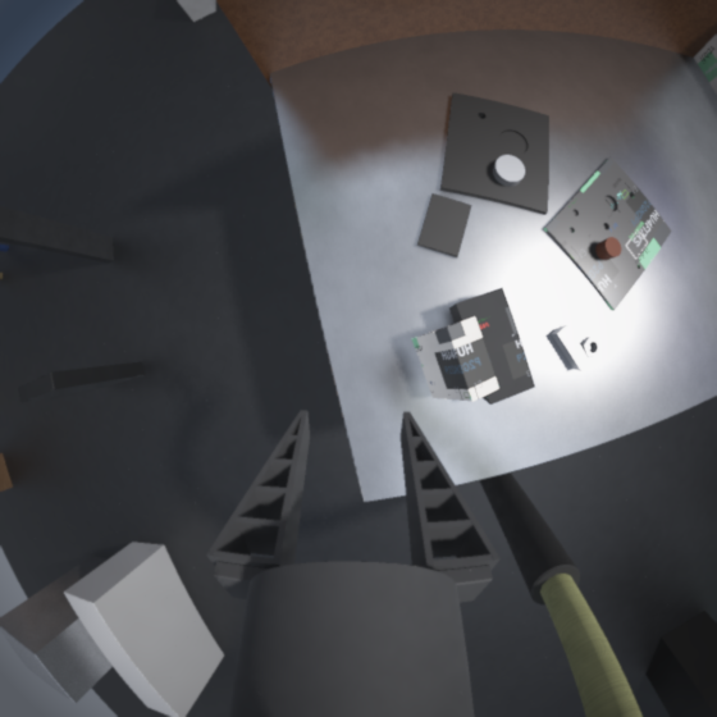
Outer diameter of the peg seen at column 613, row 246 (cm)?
2.8
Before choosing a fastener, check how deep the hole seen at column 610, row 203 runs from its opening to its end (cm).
0.7
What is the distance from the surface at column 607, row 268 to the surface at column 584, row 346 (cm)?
12.0
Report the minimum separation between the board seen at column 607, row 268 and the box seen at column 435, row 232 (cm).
10.6
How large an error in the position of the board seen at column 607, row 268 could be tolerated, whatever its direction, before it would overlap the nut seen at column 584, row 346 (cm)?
5.2
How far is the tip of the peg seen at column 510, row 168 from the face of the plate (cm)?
1.8
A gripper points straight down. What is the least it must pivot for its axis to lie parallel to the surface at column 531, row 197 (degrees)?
90
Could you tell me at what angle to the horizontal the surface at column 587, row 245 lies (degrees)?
0
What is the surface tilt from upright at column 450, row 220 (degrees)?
90
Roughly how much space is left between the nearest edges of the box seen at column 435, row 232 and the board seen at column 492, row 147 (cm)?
1.1
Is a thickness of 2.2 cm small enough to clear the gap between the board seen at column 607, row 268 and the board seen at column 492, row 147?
No
